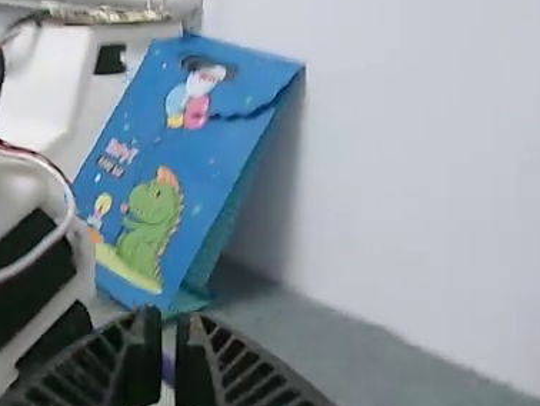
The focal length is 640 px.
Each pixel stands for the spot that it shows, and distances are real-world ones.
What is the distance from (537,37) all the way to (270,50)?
0.222 meters

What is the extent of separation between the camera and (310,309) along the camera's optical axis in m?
0.591

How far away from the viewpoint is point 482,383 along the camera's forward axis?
511 millimetres

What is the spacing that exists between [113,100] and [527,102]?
44.8cm

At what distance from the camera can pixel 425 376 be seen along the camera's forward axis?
51.3 cm

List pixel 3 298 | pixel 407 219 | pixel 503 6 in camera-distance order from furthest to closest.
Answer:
pixel 407 219 > pixel 503 6 > pixel 3 298

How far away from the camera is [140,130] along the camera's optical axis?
617 mm

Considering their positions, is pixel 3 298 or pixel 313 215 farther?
pixel 313 215

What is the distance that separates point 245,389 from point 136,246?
48.7 centimetres

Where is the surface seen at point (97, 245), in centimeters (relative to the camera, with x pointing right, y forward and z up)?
(-16.3, 60.1, -4.0)

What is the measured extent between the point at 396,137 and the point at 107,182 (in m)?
0.278

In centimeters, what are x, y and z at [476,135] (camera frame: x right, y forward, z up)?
(14.9, 48.2, 4.9)

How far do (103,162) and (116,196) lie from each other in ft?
0.149

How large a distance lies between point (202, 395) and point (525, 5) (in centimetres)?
40.8

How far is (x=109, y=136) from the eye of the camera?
63.6cm

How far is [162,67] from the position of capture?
0.624m

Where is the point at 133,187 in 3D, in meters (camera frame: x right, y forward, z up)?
(-0.129, 0.600, 0.014)

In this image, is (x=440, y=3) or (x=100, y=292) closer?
(x=440, y=3)

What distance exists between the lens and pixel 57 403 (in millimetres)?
96

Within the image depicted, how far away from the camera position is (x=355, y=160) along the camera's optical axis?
552 mm

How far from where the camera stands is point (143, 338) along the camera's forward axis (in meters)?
0.120

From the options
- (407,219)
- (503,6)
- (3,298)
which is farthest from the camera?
(407,219)

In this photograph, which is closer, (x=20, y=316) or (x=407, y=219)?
(x=20, y=316)
